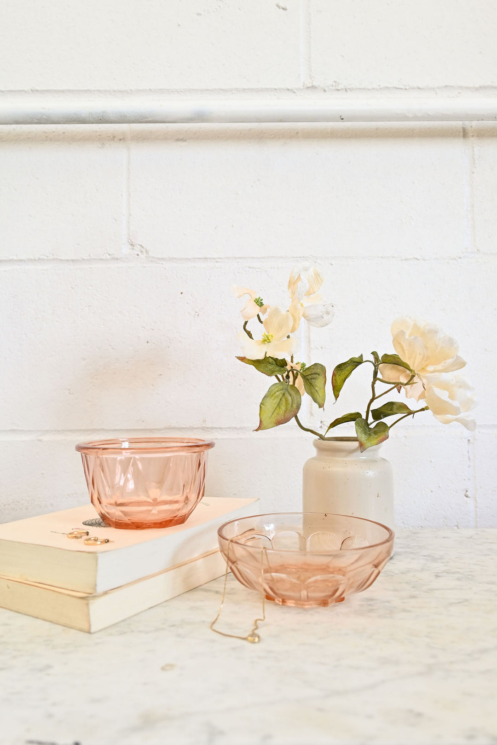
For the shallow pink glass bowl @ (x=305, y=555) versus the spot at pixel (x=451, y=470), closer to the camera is the shallow pink glass bowl @ (x=305, y=555).
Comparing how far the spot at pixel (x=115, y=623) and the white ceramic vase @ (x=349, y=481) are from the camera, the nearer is the spot at pixel (x=115, y=623).
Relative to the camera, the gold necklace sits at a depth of 0.59 m.
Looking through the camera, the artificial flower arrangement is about 0.80 m away.
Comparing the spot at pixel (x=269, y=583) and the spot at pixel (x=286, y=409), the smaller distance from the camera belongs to the spot at pixel (x=269, y=583).
